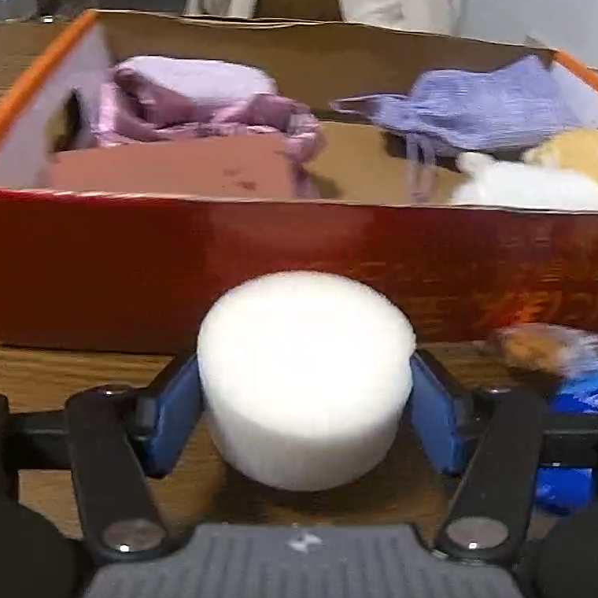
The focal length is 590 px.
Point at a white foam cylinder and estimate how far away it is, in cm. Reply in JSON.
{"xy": [305, 378], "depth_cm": 13.5}
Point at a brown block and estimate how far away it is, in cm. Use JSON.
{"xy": [169, 170], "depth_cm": 22.6}
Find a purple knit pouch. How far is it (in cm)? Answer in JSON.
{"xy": [476, 104], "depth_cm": 34.6}
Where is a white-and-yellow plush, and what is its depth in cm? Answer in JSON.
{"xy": [570, 170], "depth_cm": 26.5}
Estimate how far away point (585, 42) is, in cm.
123.1
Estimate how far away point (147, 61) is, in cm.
33.8
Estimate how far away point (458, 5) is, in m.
1.07
